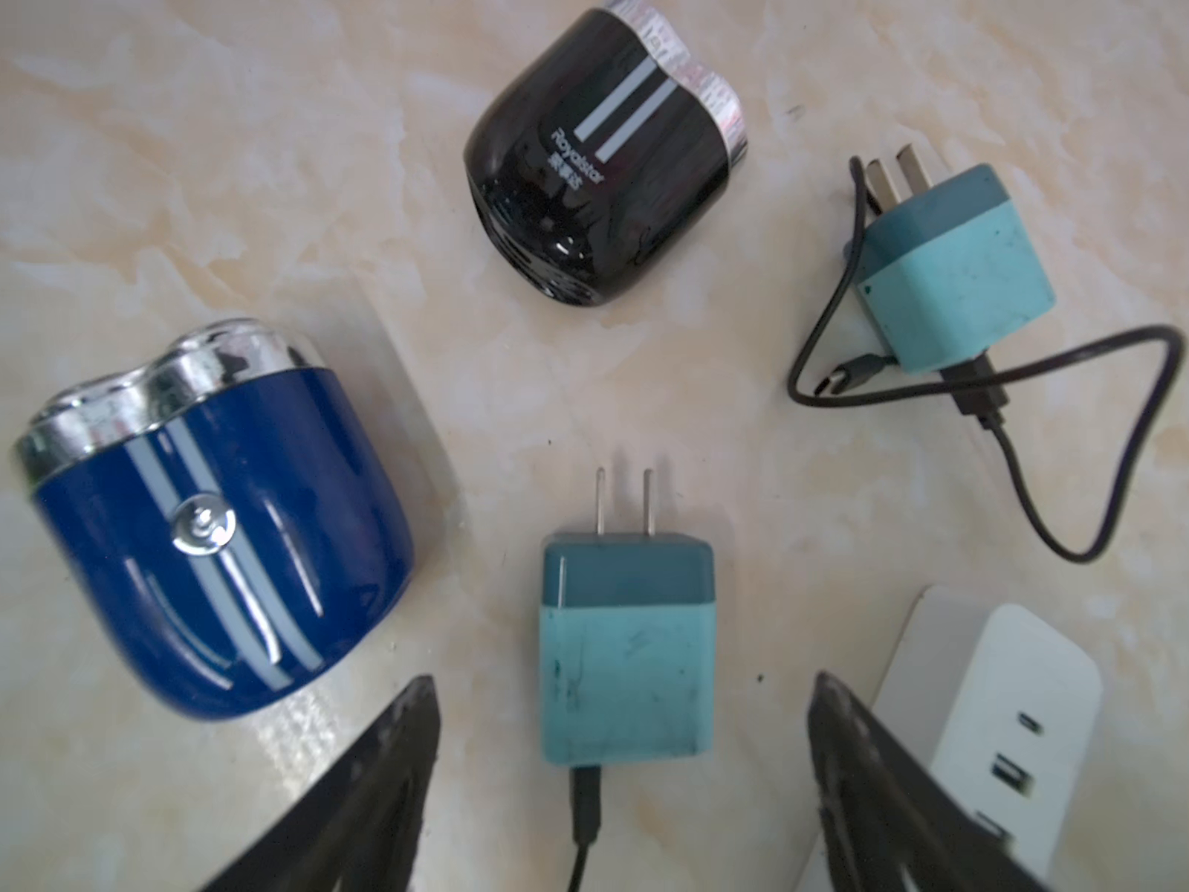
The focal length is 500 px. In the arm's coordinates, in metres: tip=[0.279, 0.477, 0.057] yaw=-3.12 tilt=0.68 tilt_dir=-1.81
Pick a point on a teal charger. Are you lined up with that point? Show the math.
Teal charger: pixel (625, 664)
Where the gripper would land if lowered vertically: (611, 687)
Offset right in the image ≈ 0.003 m
Offset up in the image ≈ 0.005 m
Image right, in the arm's axes = (cos(yaw), sin(yaw)) = (cos(-3.12), sin(-3.12)) = (-1.000, -0.022)
Image up, in the arm's axes = (-sin(yaw), cos(yaw)) = (0.022, -1.000)
Move = offset right × image right + offset up × image up = 0.003 × (-1.000, -0.022) + 0.005 × (0.022, -1.000) = (-0.003, -0.005) m
Target = tip + move = (0.279, 0.477) + (-0.003, -0.005) = (0.276, 0.472) m
Length of the move = √((-0.003)² + (-0.005)²) = 0.006 m
Lined up (within 0.02 m)? 0.006 < 0.02, so yes
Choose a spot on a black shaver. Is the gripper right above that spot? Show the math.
Black shaver: pixel (606, 161)
Where the gripper would land if lowered vertically: (611, 687)
Offset right in the image ≈ -0.005 m
Offset up in the image ≈ 0.112 m
Image right, in the arm's axes = (cos(yaw), sin(yaw)) = (cos(-3.12), sin(-3.12)) = (-1.000, -0.022)
Image up, in the arm's axes = (-sin(yaw), cos(yaw)) = (0.022, -1.000)
Move = offset right × image right + offset up × image up = -0.005 × (-1.000, -0.022) + 0.112 × (0.022, -1.000) = (0.007, -0.112) m
Target = tip + move = (0.279, 0.477) + (0.007, -0.112) = (0.286, 0.365) m
Length of the move = √(0.007² + (-0.112)²) = 0.112 m
Lined up (within 0.02 m)? 0.112 ≥ 0.02, so no
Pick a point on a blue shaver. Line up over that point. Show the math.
Blue shaver: pixel (212, 525)
Where the gripper would land if lowered vertically: (611, 687)
Offset right in the image ≈ -0.078 m
Offset up in the image ≈ 0.033 m
Image right, in the arm's axes = (cos(yaw), sin(yaw)) = (cos(-3.12), sin(-3.12)) = (-1.000, -0.022)
Image up, in the arm's axes = (-sin(yaw), cos(yaw)) = (0.022, -1.000)
Move = offset right × image right + offset up × image up = -0.078 × (-1.000, -0.022) + 0.033 × (0.022, -1.000) = (0.079, -0.031) m
Target = tip + move = (0.279, 0.477) + (0.079, -0.031) = (0.358, 0.446) m
Length of the move = √(0.079² + (-0.031)²) = 0.085 m
Lined up before the move (within 0.02 m)? 0.085 ≥ 0.02, so no
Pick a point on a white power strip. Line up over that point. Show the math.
White power strip: pixel (1008, 694)
Where the gripper would land if lowered vertically: (611, 687)
Offset right in the image ≈ 0.104 m
Offset up in the image ≈ -0.006 m
Image right, in the arm's axes = (cos(yaw), sin(yaw)) = (cos(-3.12), sin(-3.12)) = (-1.000, -0.022)
Image up, in the arm's axes = (-sin(yaw), cos(yaw)) = (0.022, -1.000)
Move = offset right × image right + offset up × image up = 0.104 × (-1.000, -0.022) + (-0.006) × (0.022, -1.000) = (-0.104, 0.004) m
Target = tip + move = (0.279, 0.477) + (-0.104, 0.004) = (0.175, 0.481) m
Length of the move = √((-0.104)² + 0.004²) = 0.104 m
Lined up before the move (within 0.02 m)? 0.104 ≥ 0.02, so no
